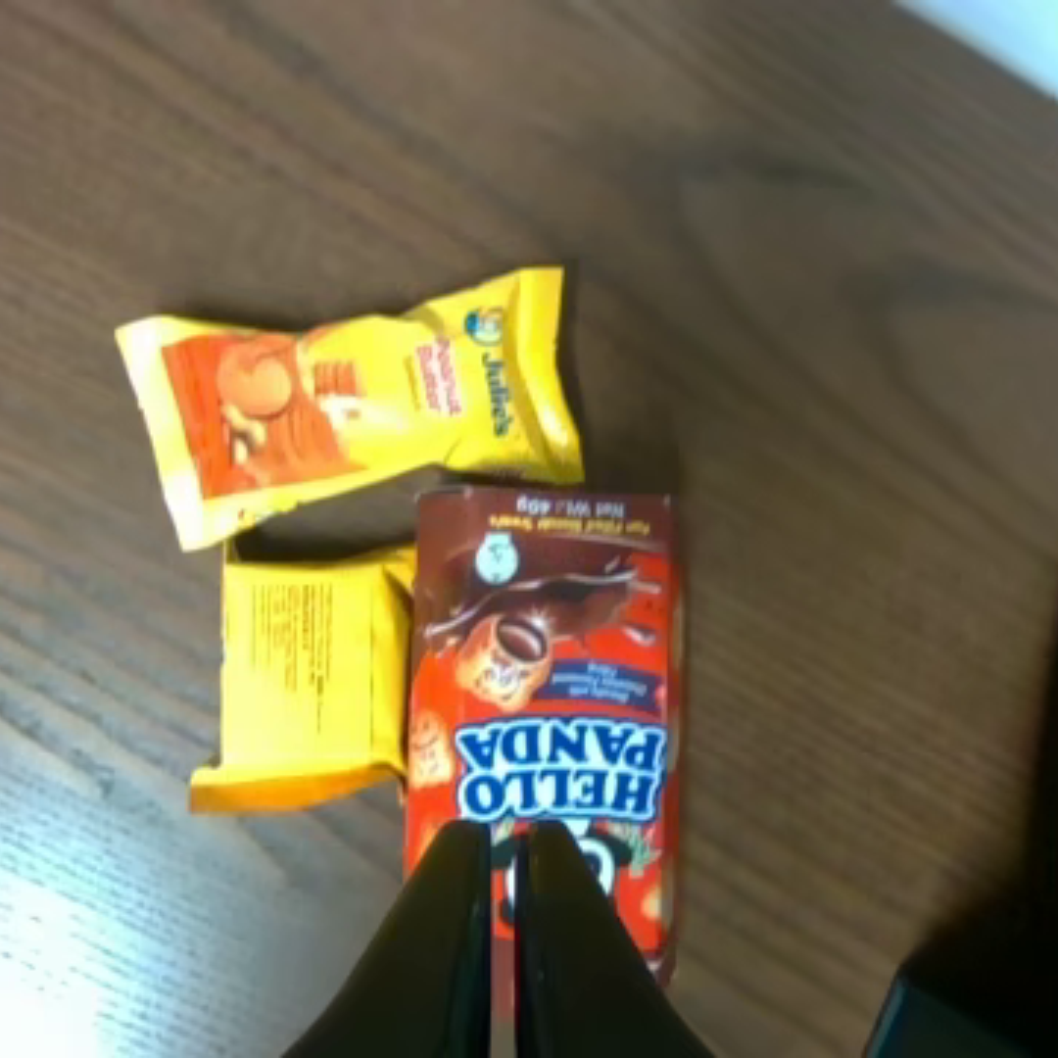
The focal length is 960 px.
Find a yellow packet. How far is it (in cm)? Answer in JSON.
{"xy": [292, 415], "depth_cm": 26.5}
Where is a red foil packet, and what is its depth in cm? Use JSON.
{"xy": [545, 589], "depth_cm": 26.0}
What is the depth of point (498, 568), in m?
0.26
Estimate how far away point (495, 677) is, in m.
0.26
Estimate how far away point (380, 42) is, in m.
0.30
